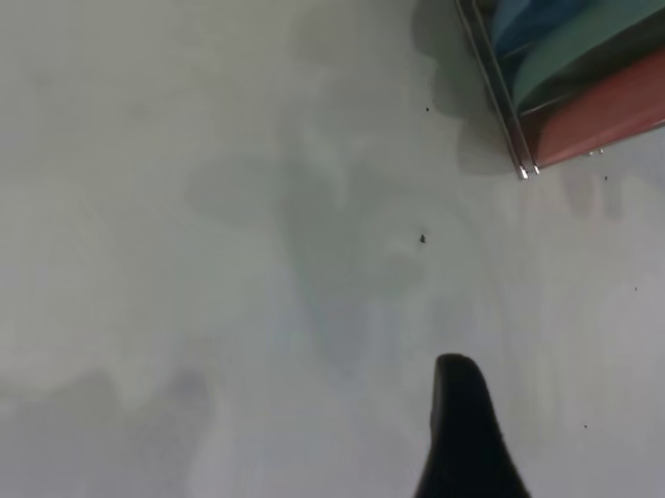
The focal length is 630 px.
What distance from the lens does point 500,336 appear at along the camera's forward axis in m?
0.37

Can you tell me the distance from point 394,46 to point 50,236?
220mm

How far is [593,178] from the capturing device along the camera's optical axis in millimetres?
466

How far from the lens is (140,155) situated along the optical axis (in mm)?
257

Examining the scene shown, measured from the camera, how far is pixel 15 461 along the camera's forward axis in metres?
0.21

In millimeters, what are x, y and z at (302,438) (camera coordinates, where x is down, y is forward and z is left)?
(80, 279, 16)

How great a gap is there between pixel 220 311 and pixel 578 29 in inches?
8.97

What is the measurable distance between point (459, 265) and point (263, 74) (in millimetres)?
151

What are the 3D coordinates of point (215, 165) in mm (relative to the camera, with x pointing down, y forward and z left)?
(-40, 277, 54)

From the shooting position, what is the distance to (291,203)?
0.30m

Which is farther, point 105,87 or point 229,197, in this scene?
point 229,197

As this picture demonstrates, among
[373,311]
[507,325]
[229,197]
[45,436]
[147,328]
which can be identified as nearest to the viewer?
[45,436]

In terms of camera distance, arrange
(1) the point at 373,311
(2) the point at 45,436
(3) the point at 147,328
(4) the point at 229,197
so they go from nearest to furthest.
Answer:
(2) the point at 45,436 < (3) the point at 147,328 < (4) the point at 229,197 < (1) the point at 373,311

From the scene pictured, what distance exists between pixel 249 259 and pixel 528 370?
0.19 meters

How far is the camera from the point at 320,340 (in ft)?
0.97

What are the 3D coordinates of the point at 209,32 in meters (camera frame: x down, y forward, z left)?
(-0.101, 0.288, 0.058)

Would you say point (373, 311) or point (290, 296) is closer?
point (290, 296)

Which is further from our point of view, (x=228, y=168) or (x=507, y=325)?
(x=507, y=325)

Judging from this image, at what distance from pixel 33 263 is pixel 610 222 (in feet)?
1.28

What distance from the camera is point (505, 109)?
40.2 cm

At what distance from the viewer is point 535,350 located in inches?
15.30

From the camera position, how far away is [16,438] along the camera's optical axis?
21.2 cm

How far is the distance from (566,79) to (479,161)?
68 millimetres
